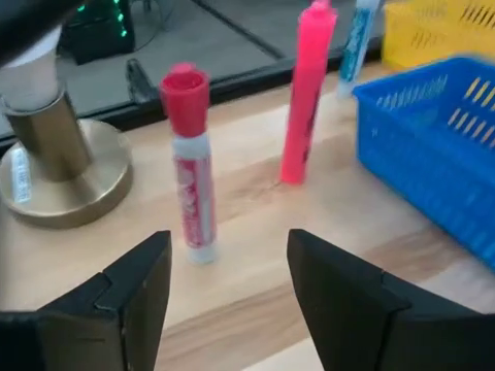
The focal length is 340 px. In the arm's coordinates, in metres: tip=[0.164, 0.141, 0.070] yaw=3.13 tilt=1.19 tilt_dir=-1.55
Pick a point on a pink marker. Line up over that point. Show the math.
Pink marker: at (318, 19)
Where the gripper would land: (235, 353)
Error right in the picture: about 0.052 m
Error up in the picture: about 0.114 m
Picture right, in the arm's axes = (cos(yaw), sin(yaw)) = (cos(3.13), sin(3.13)) = (-1.000, 0.012)
Picture up, in the arm's axes = (-sin(yaw), cos(yaw)) = (-0.012, -1.000)
Move = error right * picture right + error up * picture up = 0.052 * (-1.000, 0.012) + 0.114 * (-0.012, -1.000) = (-0.053, -0.113) m
New position = tip + move = (0.164, 0.141) + (-0.053, -0.113) = (0.111, 0.028) m
Distance to move = sqrt((-0.053)^2 + (-0.113)^2) = 0.125 m
Lined up before moving (within 0.02 m)? 0.125 >= 0.02, so no
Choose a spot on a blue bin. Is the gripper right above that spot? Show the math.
Blue bin: at (449, 150)
Where the gripper would land: (235, 353)
Error right in the picture: about 0.122 m
Error up in the picture: about 0.078 m
Picture right, in the arm's axes = (cos(yaw), sin(yaw)) = (cos(3.13), sin(3.13)) = (-1.000, 0.012)
Picture up, in the arm's axes = (-sin(yaw), cos(yaw)) = (-0.012, -1.000)
Move = error right * picture right + error up * picture up = 0.122 * (-1.000, 0.012) + 0.078 * (-0.012, -1.000) = (-0.123, -0.077) m
New position = tip + move = (0.164, 0.141) + (-0.123, -0.077) = (0.041, 0.064) m
Distance to move = sqrt((-0.123)^2 + (-0.077)^2) = 0.145 m
Lined up (within 0.02 m)? 0.145 >= 0.02, so no
